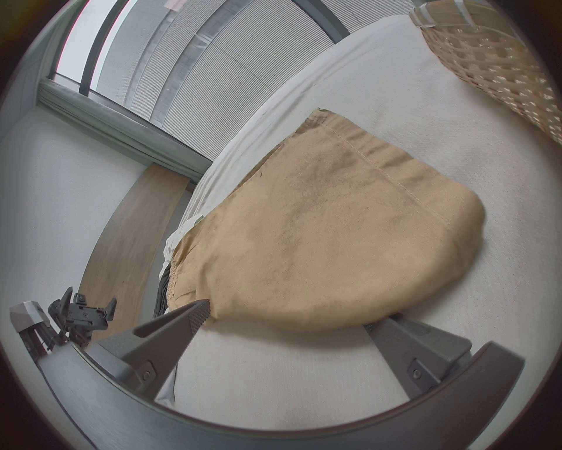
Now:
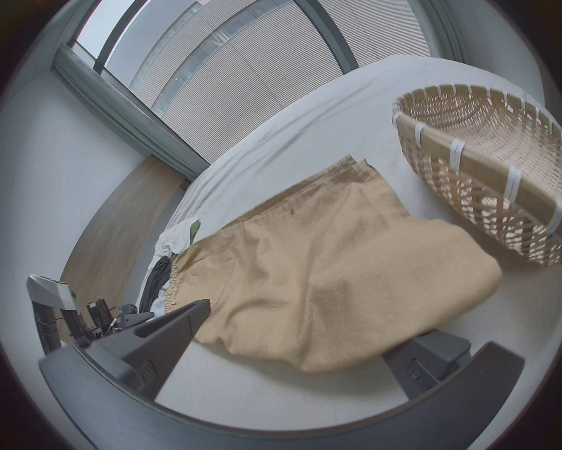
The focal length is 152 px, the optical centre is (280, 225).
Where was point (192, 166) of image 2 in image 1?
[196, 167]
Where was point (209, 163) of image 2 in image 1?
[212, 161]
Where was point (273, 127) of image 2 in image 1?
[270, 107]
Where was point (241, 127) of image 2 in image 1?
[238, 118]
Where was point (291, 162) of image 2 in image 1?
[295, 124]
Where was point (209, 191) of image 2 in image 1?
[212, 185]
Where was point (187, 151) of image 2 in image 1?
[187, 152]
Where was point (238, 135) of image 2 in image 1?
[237, 127]
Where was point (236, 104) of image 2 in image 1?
[229, 96]
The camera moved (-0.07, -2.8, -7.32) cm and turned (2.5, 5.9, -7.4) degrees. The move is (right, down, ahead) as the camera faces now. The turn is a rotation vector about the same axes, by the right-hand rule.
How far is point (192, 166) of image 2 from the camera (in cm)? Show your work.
Same point in image 1: (196, 167)
Lens distortion: too large to triangulate
Estimated depth ≈ 116.5 cm
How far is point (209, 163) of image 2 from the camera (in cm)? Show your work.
Same point in image 1: (212, 161)
Lens distortion: too large to triangulate
Estimated depth ≈ 123.9 cm
